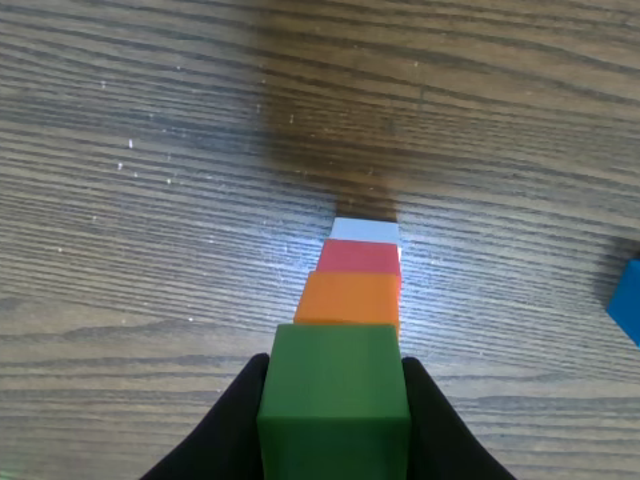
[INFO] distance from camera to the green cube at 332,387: 82 millimetres.
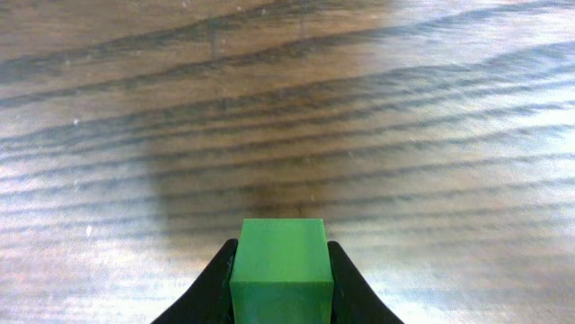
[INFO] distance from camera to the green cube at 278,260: 80 millimetres.
